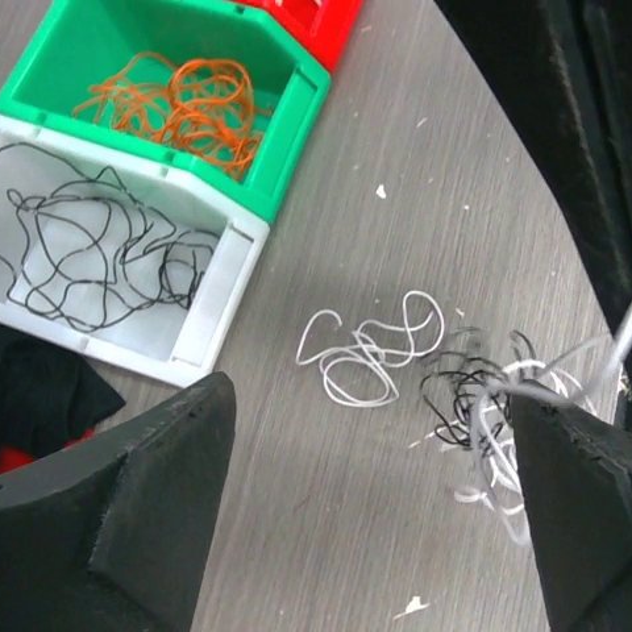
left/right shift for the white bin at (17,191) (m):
0.234 to the left
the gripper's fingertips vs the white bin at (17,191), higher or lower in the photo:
lower
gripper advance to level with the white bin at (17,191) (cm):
21.8
